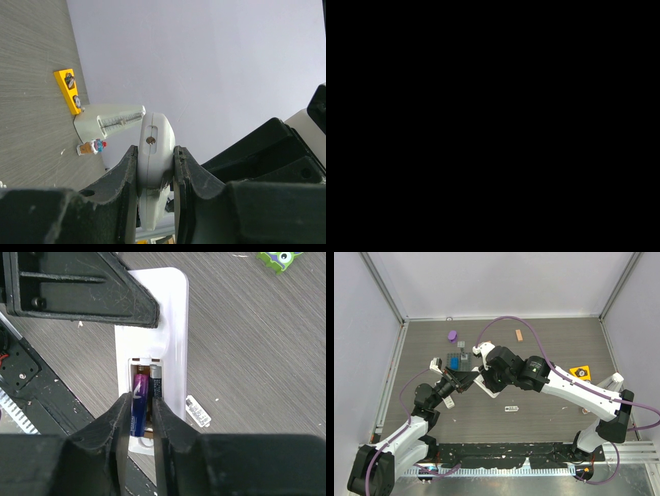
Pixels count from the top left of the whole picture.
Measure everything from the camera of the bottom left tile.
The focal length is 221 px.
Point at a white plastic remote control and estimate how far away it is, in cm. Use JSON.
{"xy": [174, 318], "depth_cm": 13.3}
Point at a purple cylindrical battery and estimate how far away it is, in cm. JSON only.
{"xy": [140, 397], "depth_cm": 14.5}
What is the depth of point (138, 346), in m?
0.14
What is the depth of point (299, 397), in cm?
36.6
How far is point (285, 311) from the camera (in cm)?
35.6
